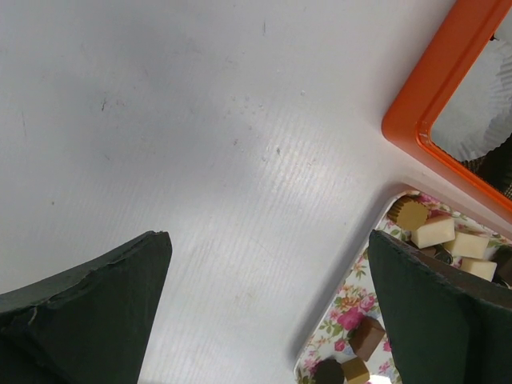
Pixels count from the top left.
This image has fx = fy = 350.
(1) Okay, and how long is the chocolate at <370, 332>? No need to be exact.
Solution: about 4 centimetres
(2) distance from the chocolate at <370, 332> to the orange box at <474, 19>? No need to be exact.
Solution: about 27 centimetres
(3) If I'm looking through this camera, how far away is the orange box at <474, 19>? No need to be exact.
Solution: about 24 centimetres
